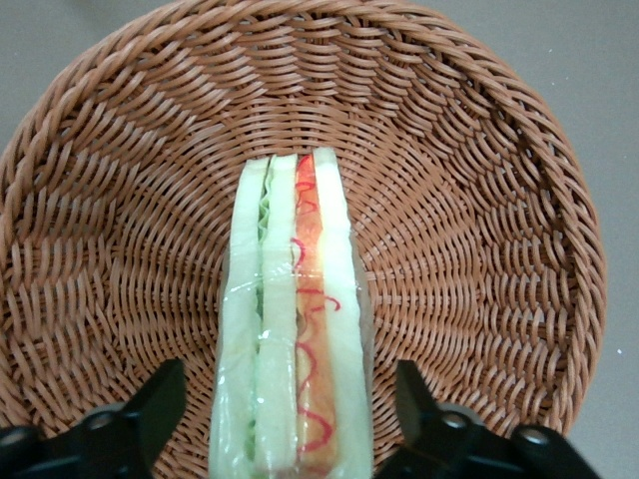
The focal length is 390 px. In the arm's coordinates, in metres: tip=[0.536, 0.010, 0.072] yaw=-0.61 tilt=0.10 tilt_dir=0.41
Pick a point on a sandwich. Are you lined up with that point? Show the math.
Sandwich: at (296, 299)
Where the gripper would land: (293, 368)
Gap right in the image ≈ 0.002 m
Gap up in the image ≈ 0.034 m
Image right, in the arm's axes = (cos(yaw), sin(yaw)) = (cos(-0.61), sin(-0.61)) = (0.820, -0.573)
Image up, in the arm's axes = (-sin(yaw), cos(yaw)) = (0.573, 0.820)
Move = gap right * image right + gap up * image up = 0.002 * (0.820, -0.573) + 0.034 * (0.573, 0.820) = (0.021, 0.027) m
Target = tip + move = (0.536, 0.010) + (0.021, 0.027) = (0.557, 0.037) m
Distance to move = sqrt(0.021^2 + 0.027^2) = 0.034 m
Lined up (within 0.02 m)? 0.034 >= 0.02, so no
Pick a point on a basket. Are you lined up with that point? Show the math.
Basket: at (479, 250)
Where the gripper would land: (293, 368)
Gap right in the image ≈ 0.108 m
Gap up in the image ≈ 0.043 m
Image right, in the arm's axes = (cos(yaw), sin(yaw)) = (cos(-0.61), sin(-0.61)) = (0.820, -0.573)
Image up, in the arm's axes = (-sin(yaw), cos(yaw)) = (0.573, 0.820)
Move = gap right * image right + gap up * image up = 0.108 * (0.820, -0.573) + 0.043 * (0.573, 0.820) = (0.113, -0.027) m
Target = tip + move = (0.536, 0.010) + (0.113, -0.027) = (0.649, -0.017) m
Distance to move = sqrt(0.113^2 + (-0.027)^2) = 0.116 m
Lined up (within 0.02 m)? 0.116 >= 0.02, so no
